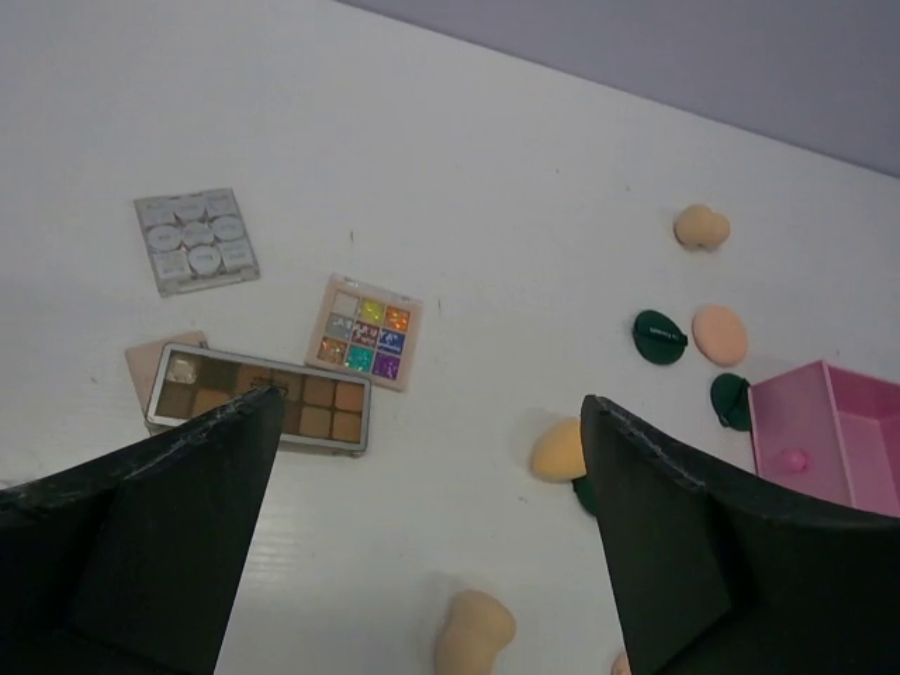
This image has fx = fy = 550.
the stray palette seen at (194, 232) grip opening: 6.4 cm
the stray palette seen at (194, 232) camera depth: 37.4 cm
